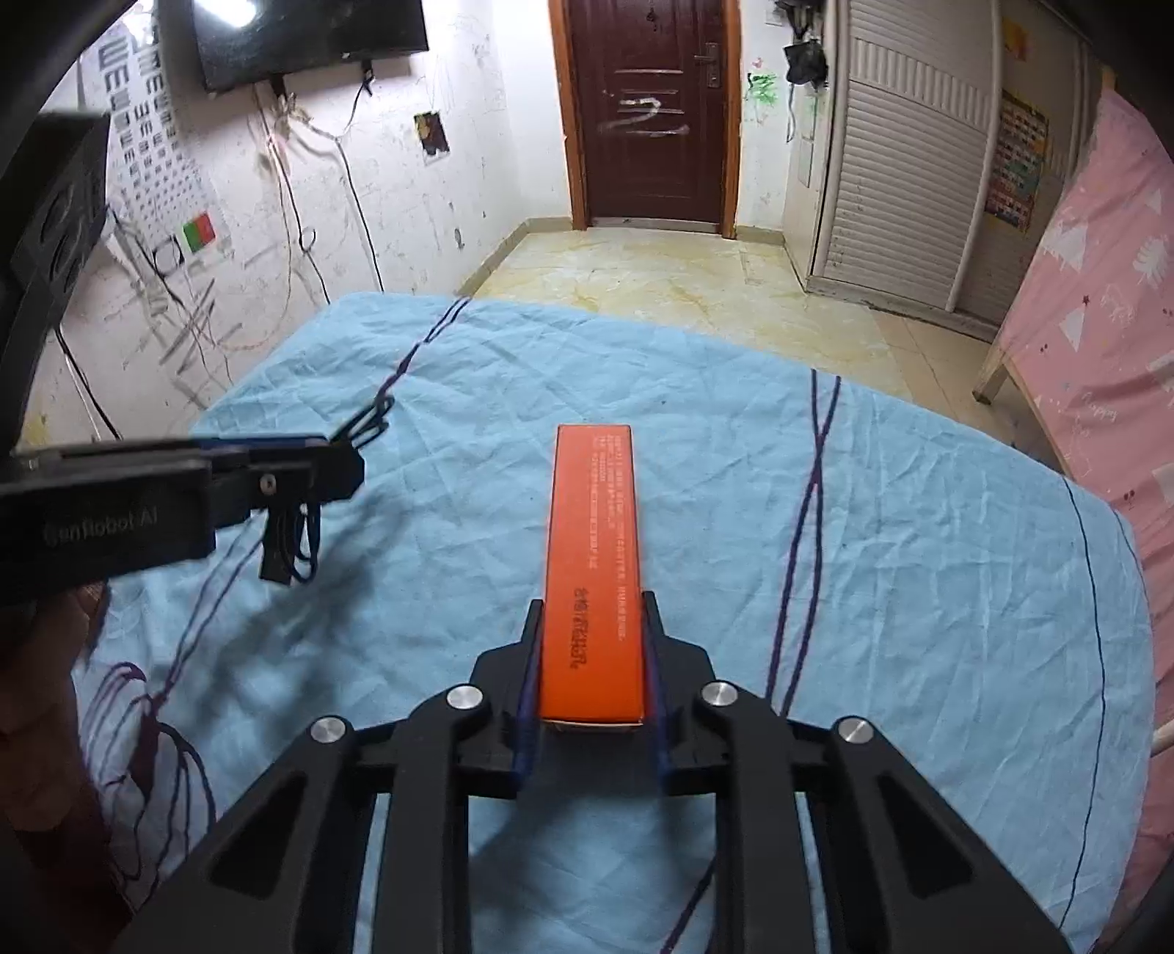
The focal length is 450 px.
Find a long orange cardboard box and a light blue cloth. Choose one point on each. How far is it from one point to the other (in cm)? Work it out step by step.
Long orange cardboard box: pixel (593, 544), depth ≈ 11.8 cm
Light blue cloth: pixel (918, 558), depth ≈ 13.2 cm
Gap across the image ≈ 11.9 cm
Depth gap = 13.2 − 11.8 = 1.4 cm
Total distance = √(gap across the image² + depth gap²) = √(11.9² + 1.4²) = 12.0 cm
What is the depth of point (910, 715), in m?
0.10
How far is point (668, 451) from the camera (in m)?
0.17
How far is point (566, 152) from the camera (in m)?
1.86
